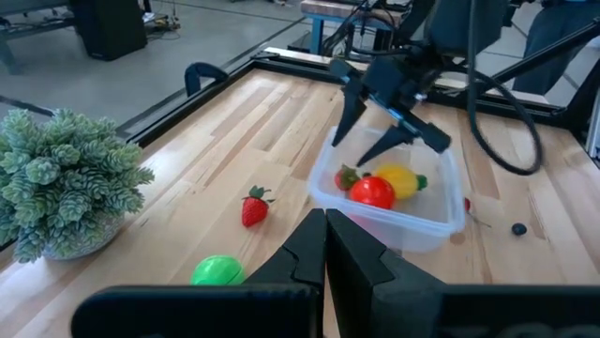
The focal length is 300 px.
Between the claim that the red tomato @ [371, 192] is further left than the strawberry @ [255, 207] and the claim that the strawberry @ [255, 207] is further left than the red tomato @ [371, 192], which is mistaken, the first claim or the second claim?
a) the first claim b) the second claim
a
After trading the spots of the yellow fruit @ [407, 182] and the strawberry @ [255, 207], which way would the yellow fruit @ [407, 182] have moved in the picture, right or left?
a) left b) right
a
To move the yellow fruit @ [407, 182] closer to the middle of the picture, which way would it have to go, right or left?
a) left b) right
a
